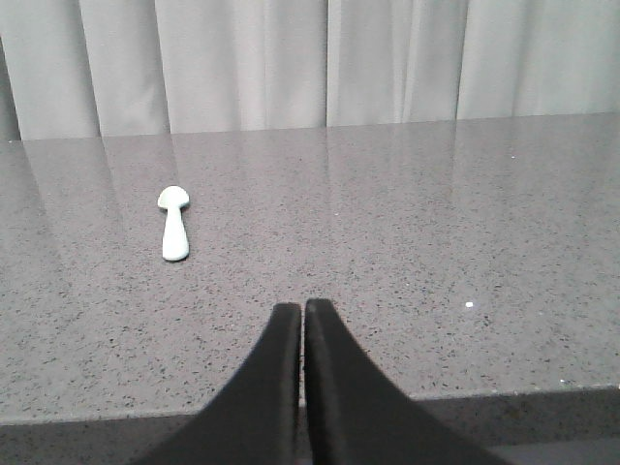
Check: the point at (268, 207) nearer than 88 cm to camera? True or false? True.
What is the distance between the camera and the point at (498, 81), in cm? Depth: 82.0 cm.
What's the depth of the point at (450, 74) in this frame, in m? Approximately 0.823 m.
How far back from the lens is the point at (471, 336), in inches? I'd estimate 11.7 in.
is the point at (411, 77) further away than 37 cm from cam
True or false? True.
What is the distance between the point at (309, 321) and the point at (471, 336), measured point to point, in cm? Somewhere around 22.5 cm.
